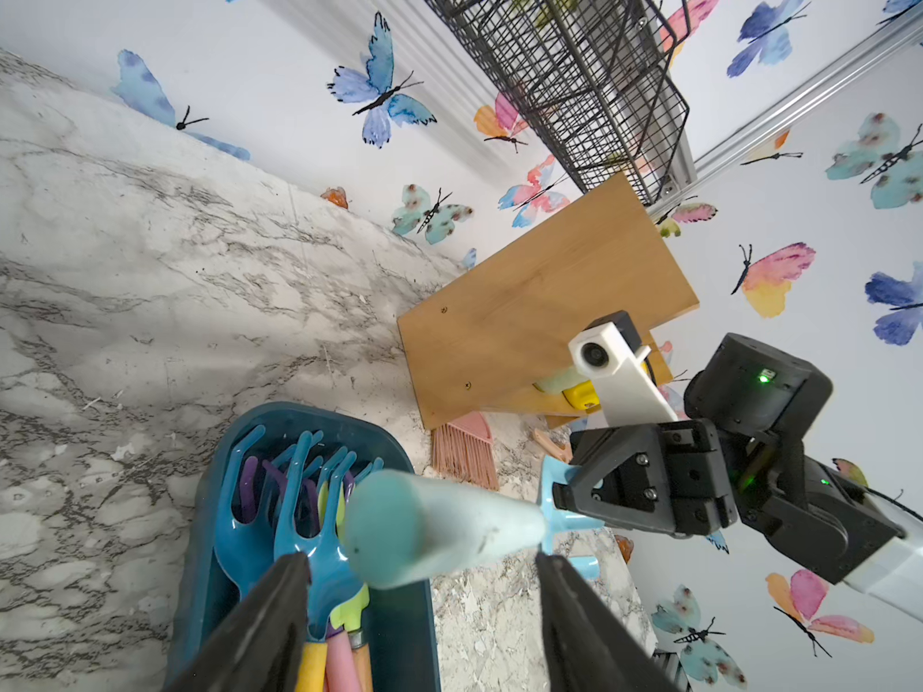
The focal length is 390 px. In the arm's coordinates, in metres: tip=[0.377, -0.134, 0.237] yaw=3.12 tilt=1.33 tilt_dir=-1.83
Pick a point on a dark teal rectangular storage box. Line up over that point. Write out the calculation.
Dark teal rectangular storage box: pixel (400, 609)
Spot straight below the gripper: (419, 572)
Gap right in the picture ≈ 0.156 m (as if seen from straight overhead; perspective puts the point's pixel left of the landing spot)
Gap up in the picture ≈ 0.043 m (as if seen from straight overhead; perspective puts the point's pixel below the landing spot)
Picture right, in the arm's axes = (cos(yaw), sin(yaw)) = (cos(3.12), sin(3.12)) = (-1.000, 0.022)
Picture up, in the arm's axes = (-sin(yaw), cos(yaw)) = (-0.022, -1.000)
Move = gap right × picture right + gap up × picture up = 0.156 × (-1.000, 0.022) + 0.043 × (-0.022, -1.000) = (-0.157, -0.040) m
Target = tip + move = (0.377, -0.134) + (-0.157, -0.040) = (0.220, -0.174) m
Distance to move = √((-0.157)² + (-0.040)²) = 0.162 m
Lined up before moving (within 0.02 m)? 0.162 ≥ 0.02, so no
